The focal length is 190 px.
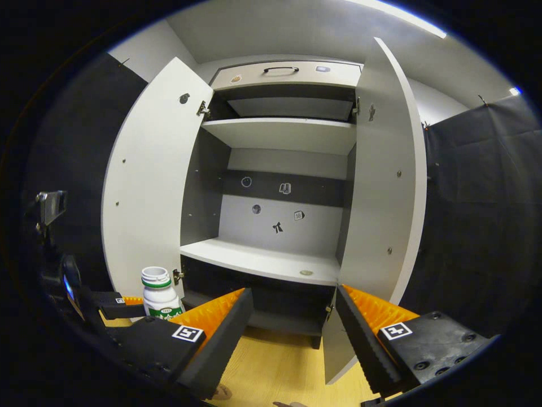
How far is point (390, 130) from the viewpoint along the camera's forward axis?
195mm

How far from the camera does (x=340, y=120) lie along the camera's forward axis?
643 mm

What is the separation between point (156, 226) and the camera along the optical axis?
402 millimetres

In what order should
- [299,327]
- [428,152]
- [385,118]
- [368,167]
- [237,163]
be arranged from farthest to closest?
[428,152], [237,163], [299,327], [368,167], [385,118]

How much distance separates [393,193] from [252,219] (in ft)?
1.923

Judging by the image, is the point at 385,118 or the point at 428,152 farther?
the point at 428,152

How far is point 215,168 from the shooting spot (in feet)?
2.192

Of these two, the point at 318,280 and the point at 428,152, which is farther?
the point at 428,152

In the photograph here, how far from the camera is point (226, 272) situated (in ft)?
2.568

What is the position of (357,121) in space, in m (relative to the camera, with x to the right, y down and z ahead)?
(0.215, -0.244, 0.383)

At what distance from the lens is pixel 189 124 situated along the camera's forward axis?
44.7cm

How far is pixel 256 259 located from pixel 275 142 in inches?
18.07

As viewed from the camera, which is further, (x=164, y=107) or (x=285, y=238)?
(x=285, y=238)

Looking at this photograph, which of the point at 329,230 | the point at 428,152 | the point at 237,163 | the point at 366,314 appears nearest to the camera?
the point at 366,314

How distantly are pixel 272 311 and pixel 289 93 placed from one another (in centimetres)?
86.3

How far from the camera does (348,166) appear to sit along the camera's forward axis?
1.951 ft

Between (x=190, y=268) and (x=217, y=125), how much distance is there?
55.7 cm

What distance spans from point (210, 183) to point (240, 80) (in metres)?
0.434

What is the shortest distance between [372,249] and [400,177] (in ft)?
0.421

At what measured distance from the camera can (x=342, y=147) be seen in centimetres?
56.2

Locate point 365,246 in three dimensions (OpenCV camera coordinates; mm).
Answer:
(157, 82, 267)

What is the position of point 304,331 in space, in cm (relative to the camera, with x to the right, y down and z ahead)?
(9.3, 47.4, 44.3)

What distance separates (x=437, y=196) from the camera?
2.457 ft
